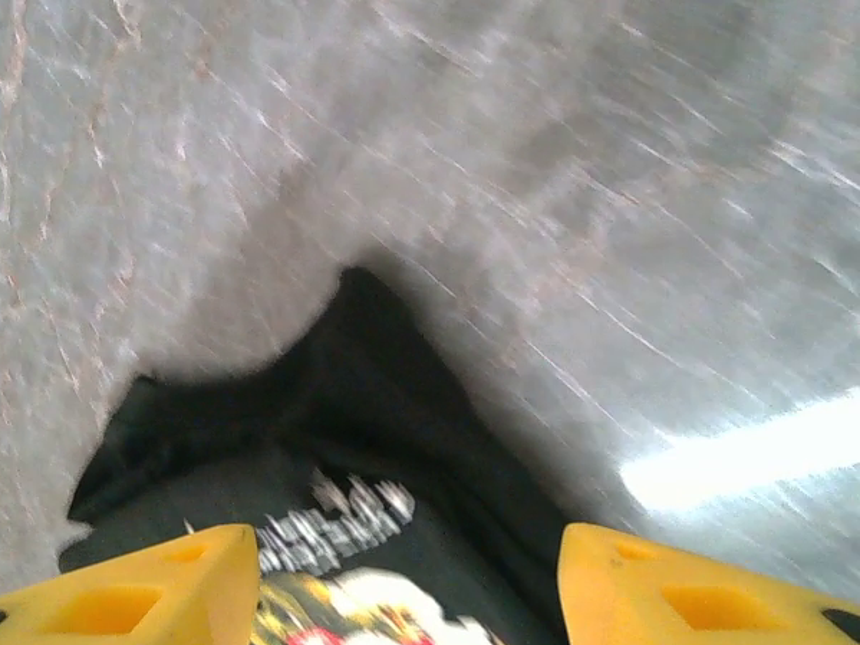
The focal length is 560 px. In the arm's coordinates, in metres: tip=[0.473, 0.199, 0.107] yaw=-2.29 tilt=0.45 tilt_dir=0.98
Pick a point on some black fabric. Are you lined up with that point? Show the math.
Black fabric: pixel (361, 401)
Spot straight below the gripper: (535, 333)
Offset right in the image ≈ -0.040 m
Offset up in the image ≈ -0.015 m
Image right, in the arm's axes = (cos(yaw), sin(yaw)) = (cos(-2.29), sin(-2.29)) = (-0.659, -0.752)
Image up, in the arm's axes = (-sin(yaw), cos(yaw)) = (0.752, -0.659)
Move = offset right * image right + offset up * image up = -0.040 * (-0.659, -0.752) + (-0.015) * (0.752, -0.659) = (0.015, 0.040) m
Goal = tip + move = (0.473, 0.199) + (0.015, 0.040) = (0.488, 0.239) m
Length of the move = sqrt(0.015^2 + 0.040^2) = 0.043 m
Lined up (within 0.02 m)? 0.043 >= 0.02, so no
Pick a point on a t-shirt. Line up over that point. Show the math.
T-shirt: pixel (408, 537)
Spot straight below the gripper: (535, 333)
Offset right in the image ≈ -0.019 m
Offset up in the image ≈ -0.048 m
Image right, in the arm's axes = (cos(yaw), sin(yaw)) = (cos(-2.29), sin(-2.29)) = (-0.659, -0.752)
Image up, in the arm's axes = (-sin(yaw), cos(yaw)) = (0.752, -0.659)
Move = offset right * image right + offset up * image up = -0.019 * (-0.659, -0.752) + (-0.048) * (0.752, -0.659) = (-0.024, 0.046) m
Goal = tip + move = (0.473, 0.199) + (-0.024, 0.046) = (0.449, 0.245) m
Length of the move = sqrt((-0.024)^2 + 0.046^2) = 0.052 m
Lined up already (within 0.02 m)? 0.052 >= 0.02, so no
